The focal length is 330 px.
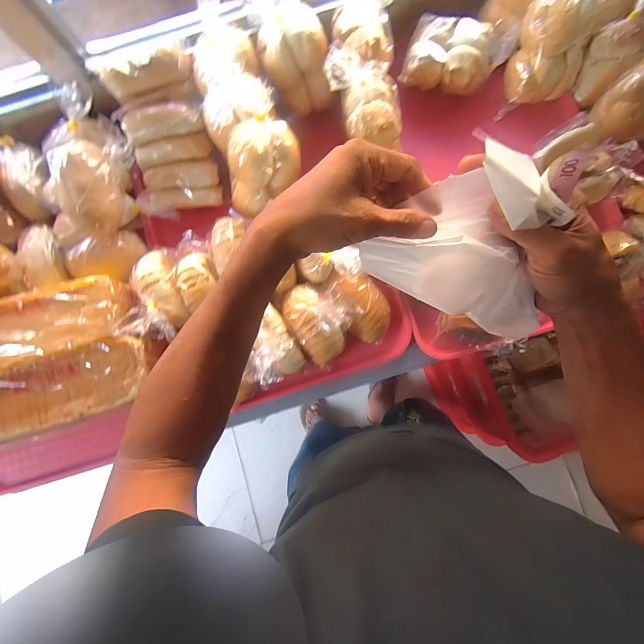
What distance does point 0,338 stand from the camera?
1.701 feet

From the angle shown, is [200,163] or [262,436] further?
[262,436]

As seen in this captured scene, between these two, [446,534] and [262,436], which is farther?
[262,436]

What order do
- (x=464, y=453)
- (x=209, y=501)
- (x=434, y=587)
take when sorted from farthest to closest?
1. (x=209, y=501)
2. (x=464, y=453)
3. (x=434, y=587)

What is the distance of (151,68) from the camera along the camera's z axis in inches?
20.51

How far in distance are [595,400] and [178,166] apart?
65.6 centimetres

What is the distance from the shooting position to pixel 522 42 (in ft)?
1.855

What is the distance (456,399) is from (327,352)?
0.640m

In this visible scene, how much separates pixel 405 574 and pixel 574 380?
230mm

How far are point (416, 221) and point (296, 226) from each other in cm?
9.2

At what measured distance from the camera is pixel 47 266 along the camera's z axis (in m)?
0.565

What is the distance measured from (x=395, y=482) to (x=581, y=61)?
0.774 meters

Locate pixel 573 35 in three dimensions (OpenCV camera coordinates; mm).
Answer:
(401, -457, 527)

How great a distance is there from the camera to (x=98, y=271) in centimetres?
56.7

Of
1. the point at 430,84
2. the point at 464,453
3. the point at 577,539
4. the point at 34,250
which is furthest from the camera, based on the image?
the point at 430,84

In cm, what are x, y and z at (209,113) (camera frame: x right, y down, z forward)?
(-17.5, -32.4, 51.3)

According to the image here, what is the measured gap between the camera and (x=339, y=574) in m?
0.193

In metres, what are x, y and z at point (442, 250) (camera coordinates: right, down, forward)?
(0.093, -0.055, 0.255)

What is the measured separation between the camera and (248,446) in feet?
4.250

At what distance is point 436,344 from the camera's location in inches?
22.88

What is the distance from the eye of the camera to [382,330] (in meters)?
0.563

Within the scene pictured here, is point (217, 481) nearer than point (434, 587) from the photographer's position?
No

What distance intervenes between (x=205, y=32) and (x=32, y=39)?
25.2 centimetres
